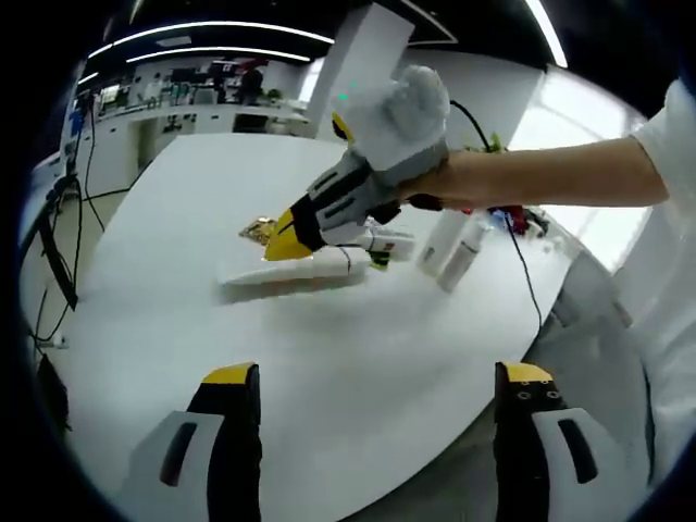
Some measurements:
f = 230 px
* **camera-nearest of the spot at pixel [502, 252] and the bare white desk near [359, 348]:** bare white desk near [359, 348]
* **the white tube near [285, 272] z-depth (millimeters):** 247
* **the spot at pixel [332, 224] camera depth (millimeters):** 178
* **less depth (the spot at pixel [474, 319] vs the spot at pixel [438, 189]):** spot at pixel [438, 189]
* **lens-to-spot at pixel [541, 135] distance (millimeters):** 1546
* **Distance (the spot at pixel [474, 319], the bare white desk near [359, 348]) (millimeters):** 199
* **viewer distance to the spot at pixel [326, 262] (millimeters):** 273
